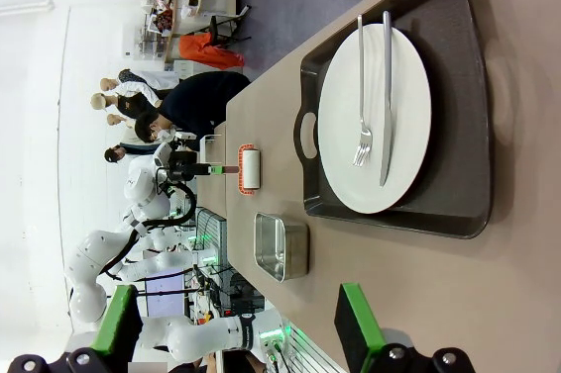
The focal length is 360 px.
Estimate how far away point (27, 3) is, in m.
3.566
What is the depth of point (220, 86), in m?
2.477
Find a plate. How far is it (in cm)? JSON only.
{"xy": [355, 184], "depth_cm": 50.8}
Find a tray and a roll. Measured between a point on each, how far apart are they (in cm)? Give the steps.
Tray: pixel (447, 202), depth: about 35.8 cm
Roll: pixel (251, 156), depth: about 93.8 cm
Difference in the image plane: about 23.9 cm
Depth difference = 93.8 - 35.8 = 58.0 cm
Straight-line distance = sqrt(difference in the image plane^2 + depth difference^2) = sqrt(23.9^2 + 58.0^2) = 62.7 cm
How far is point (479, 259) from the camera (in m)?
0.314
